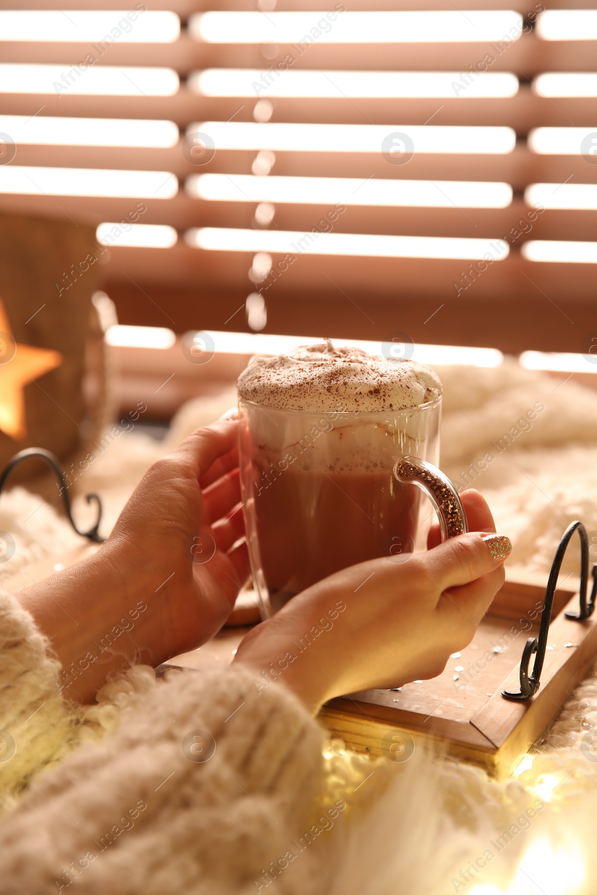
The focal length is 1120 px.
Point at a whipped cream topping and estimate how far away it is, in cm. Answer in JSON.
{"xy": [335, 380], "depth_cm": 46.4}
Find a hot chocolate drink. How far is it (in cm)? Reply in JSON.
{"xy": [329, 460], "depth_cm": 46.8}
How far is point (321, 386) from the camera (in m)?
0.46
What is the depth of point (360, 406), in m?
0.46
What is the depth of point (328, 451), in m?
0.47
